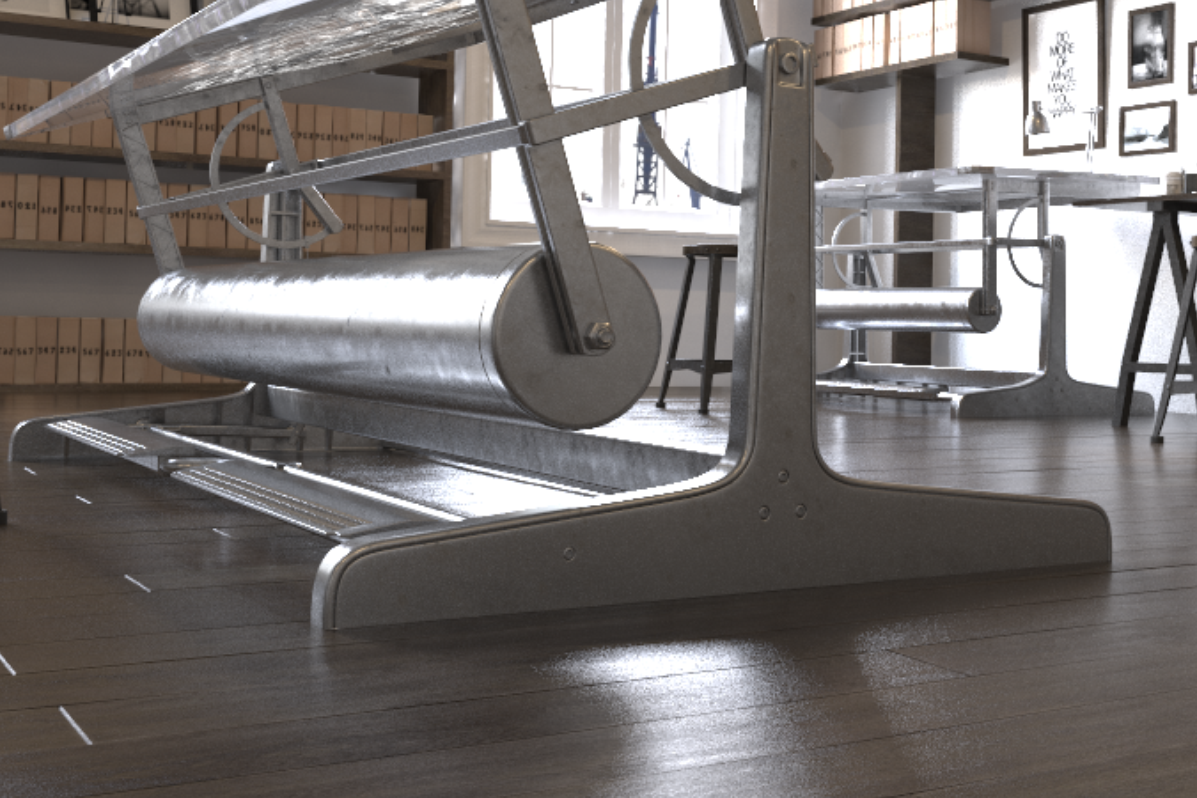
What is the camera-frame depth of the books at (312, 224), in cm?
587.9
